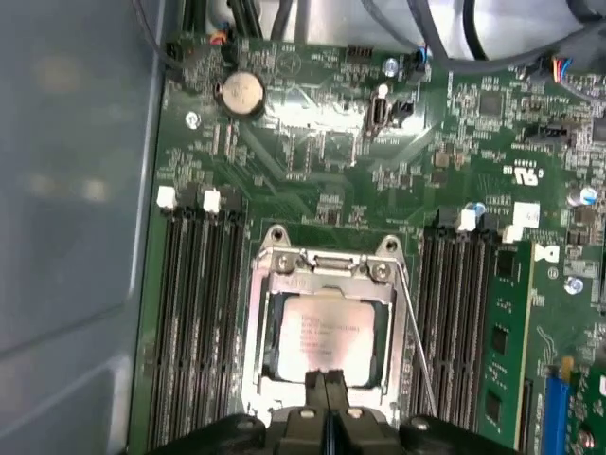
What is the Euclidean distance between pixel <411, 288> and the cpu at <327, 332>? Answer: Approximately 46 millimeters.
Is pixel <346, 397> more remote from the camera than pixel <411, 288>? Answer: Nope.
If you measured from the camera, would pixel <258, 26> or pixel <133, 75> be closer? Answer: Pixel <133, 75>.
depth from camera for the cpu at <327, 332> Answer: Approximately 175 millimeters.
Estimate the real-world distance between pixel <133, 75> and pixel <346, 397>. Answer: Approximately 153 millimeters.
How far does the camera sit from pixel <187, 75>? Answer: Approximately 185 millimeters.
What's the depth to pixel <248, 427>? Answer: Approximately 100 millimeters.
